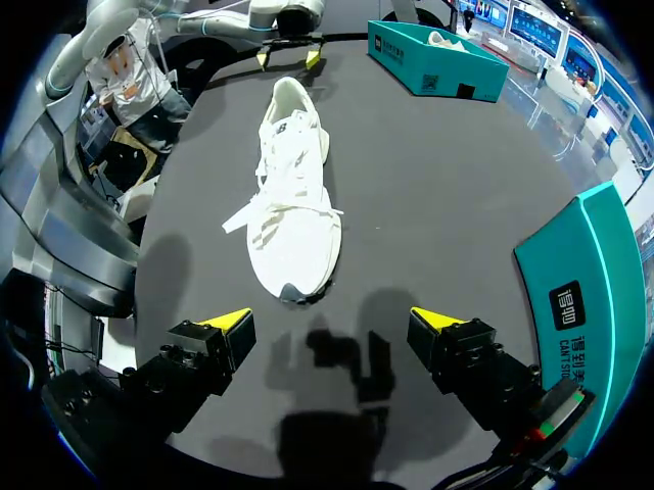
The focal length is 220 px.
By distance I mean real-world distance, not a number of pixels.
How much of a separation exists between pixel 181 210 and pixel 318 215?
272 millimetres

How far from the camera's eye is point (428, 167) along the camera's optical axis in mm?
305

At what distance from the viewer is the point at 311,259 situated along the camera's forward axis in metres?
0.21

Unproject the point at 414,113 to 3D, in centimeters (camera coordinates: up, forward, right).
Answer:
(25.0, 37.4, 17.1)

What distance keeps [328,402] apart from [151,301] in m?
0.30

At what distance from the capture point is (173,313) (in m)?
0.24

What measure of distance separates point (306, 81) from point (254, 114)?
0.19 metres

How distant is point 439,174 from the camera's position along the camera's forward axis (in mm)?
299

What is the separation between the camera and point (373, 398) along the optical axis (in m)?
0.18

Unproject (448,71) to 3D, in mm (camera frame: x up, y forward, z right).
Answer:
(377, 340, 270)

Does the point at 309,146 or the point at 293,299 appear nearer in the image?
the point at 293,299

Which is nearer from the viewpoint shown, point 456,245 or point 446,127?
point 456,245

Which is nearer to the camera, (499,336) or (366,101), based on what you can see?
(499,336)

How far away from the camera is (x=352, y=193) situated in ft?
0.97

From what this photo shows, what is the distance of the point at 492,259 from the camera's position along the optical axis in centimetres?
23.2

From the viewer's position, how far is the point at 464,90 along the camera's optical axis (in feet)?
1.25

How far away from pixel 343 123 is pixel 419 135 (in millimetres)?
142
